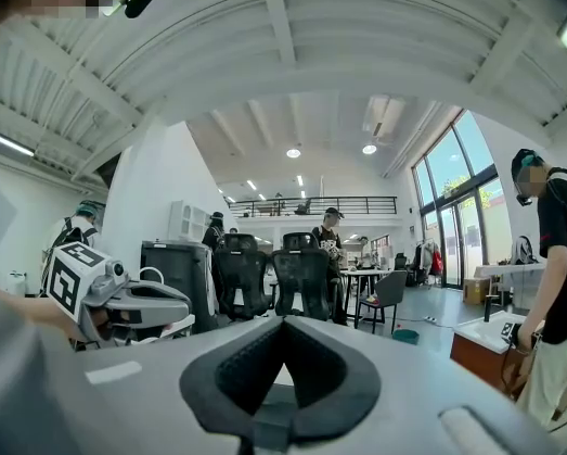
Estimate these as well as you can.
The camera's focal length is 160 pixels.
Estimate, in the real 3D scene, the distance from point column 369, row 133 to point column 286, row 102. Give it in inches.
120.7
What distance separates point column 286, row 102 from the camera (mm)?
4571
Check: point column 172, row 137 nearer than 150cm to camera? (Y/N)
N
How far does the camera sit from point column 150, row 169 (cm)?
130.6
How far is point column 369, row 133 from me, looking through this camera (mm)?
5059
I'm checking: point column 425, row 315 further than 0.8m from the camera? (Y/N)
Y
